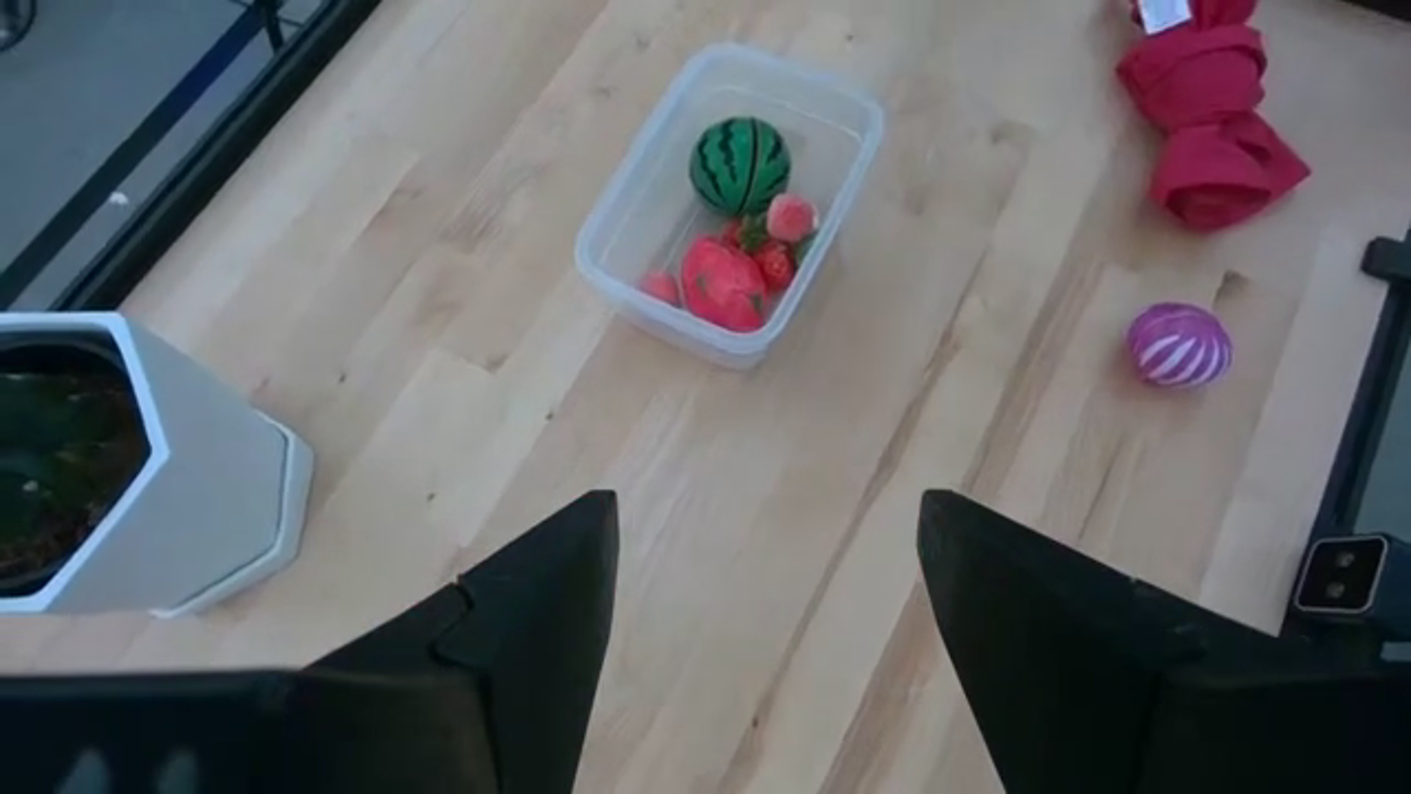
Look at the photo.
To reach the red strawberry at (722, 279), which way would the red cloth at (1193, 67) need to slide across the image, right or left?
Left.
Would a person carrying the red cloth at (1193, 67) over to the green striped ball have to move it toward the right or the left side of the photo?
Left.
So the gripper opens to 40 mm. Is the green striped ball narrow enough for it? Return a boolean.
False
